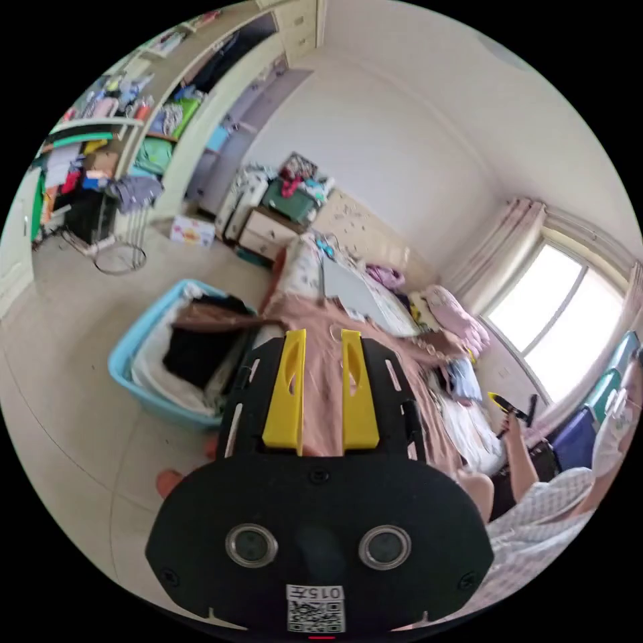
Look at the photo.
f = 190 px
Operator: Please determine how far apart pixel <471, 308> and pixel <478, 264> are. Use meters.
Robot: 0.72 metres.
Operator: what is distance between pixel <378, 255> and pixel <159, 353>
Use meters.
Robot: 2.73 metres.
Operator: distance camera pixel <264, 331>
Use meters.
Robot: 0.61 metres.
